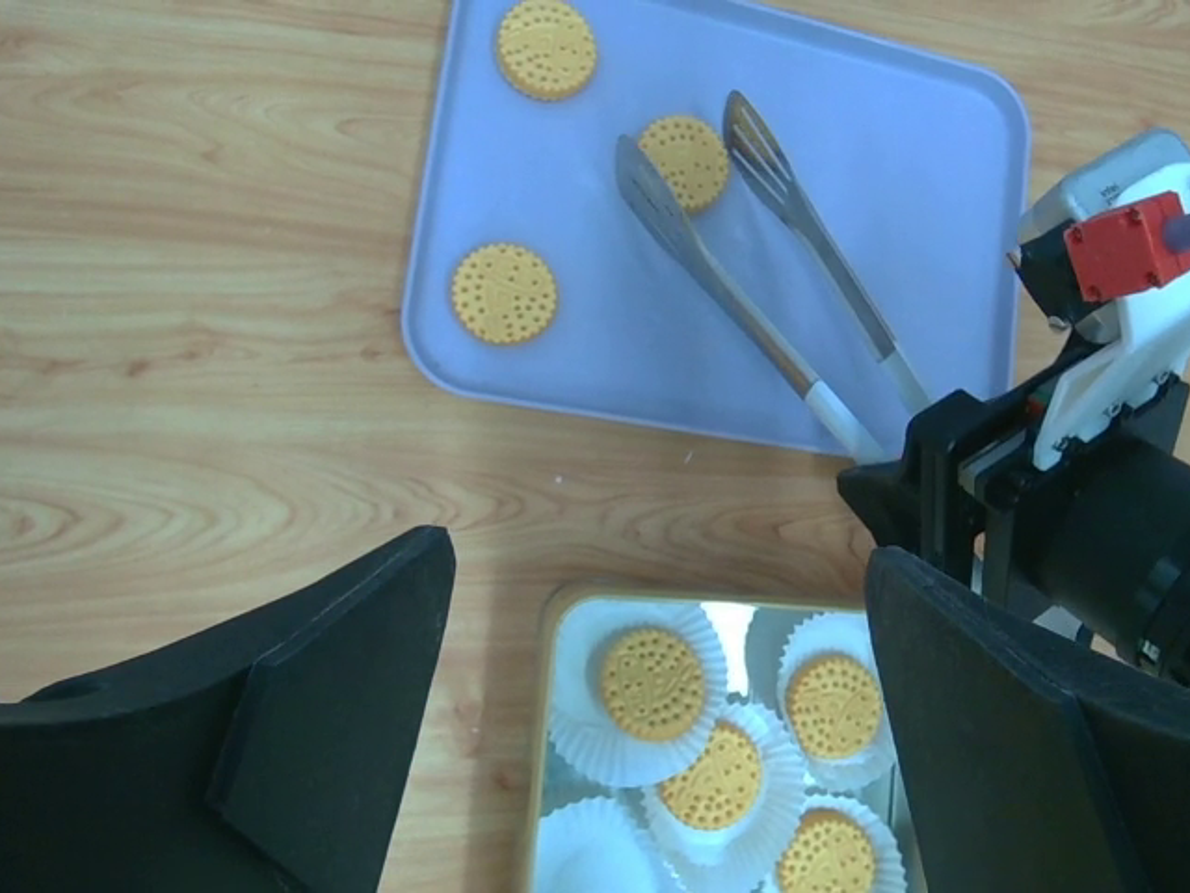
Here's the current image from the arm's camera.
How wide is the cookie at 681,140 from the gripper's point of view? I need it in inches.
Around 1.4 inches, I'd say.
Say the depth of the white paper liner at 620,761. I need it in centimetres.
Roughly 34.4 centimetres from the viewpoint.
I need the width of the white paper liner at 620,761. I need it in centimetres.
It's about 7.8 centimetres across.
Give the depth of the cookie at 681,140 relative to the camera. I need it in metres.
About 0.395 metres from the camera.
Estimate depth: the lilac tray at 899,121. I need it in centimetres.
Estimated at 43.0 centimetres.
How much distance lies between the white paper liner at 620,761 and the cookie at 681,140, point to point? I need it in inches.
~11.5 inches
